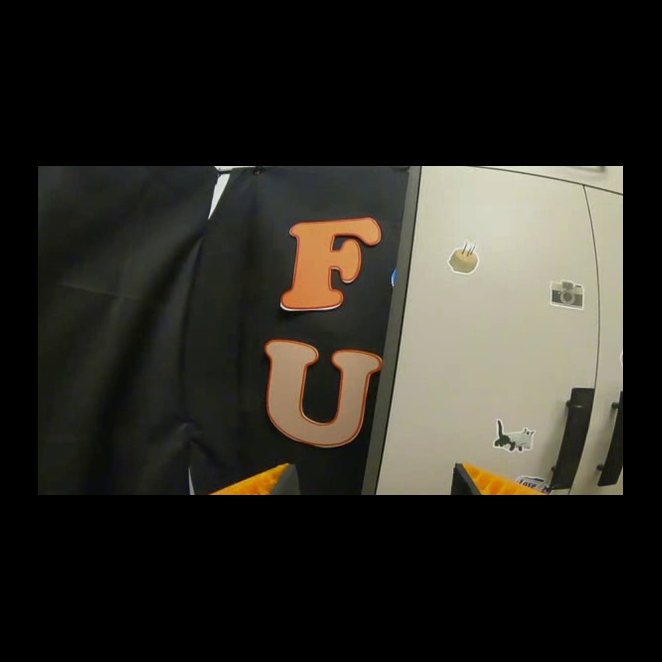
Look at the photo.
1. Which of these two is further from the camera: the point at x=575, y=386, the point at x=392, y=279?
point at x=392, y=279
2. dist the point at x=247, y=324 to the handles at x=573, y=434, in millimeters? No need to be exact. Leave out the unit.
872
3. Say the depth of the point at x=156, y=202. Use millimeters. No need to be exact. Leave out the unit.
720
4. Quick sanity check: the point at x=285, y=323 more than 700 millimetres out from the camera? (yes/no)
Yes
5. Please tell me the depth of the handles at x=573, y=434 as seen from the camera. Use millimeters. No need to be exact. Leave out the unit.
262
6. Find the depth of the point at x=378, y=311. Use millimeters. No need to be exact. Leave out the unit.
859
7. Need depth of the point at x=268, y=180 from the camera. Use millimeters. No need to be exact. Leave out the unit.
1045
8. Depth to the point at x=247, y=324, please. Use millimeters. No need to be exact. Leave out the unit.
943
